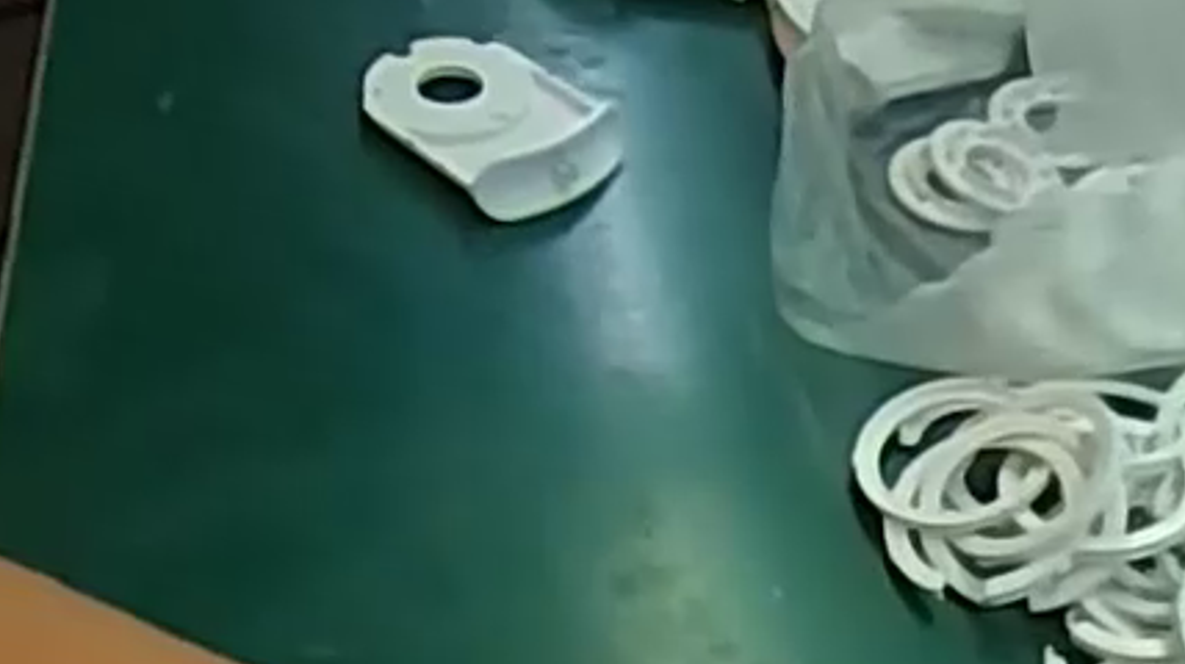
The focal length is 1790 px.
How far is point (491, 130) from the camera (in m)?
0.56
